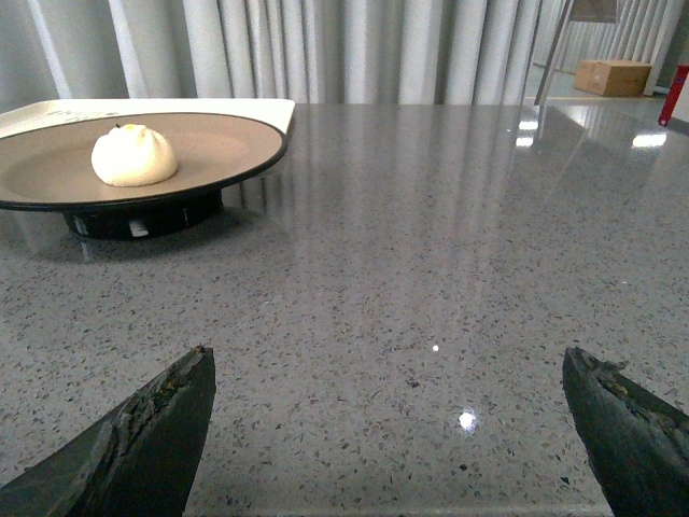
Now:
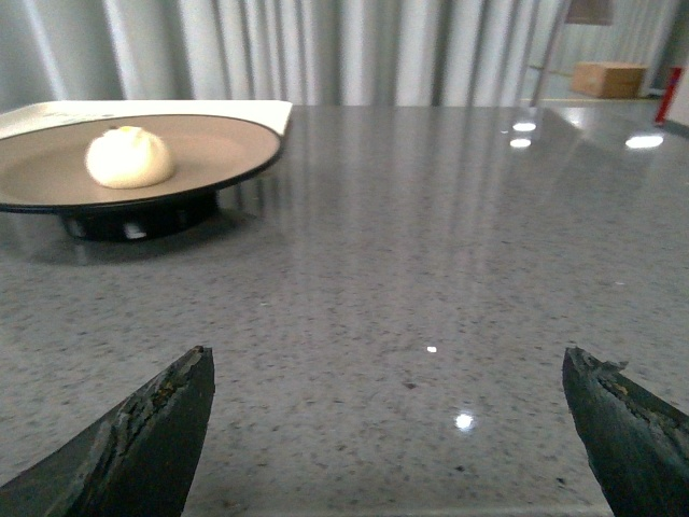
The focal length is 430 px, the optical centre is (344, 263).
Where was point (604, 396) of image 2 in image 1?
on the gripper
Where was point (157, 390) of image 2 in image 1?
on the gripper
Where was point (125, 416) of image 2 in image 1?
on the gripper
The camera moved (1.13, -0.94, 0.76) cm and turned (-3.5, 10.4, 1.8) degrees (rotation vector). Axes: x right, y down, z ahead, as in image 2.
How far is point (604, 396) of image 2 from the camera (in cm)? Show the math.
Same point in image 1: it moves with the camera, so can't triangulate
Depth by eye: about 8.5 cm
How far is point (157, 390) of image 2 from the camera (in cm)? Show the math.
Same point in image 1: it moves with the camera, so can't triangulate
Depth by eye: about 8.0 cm
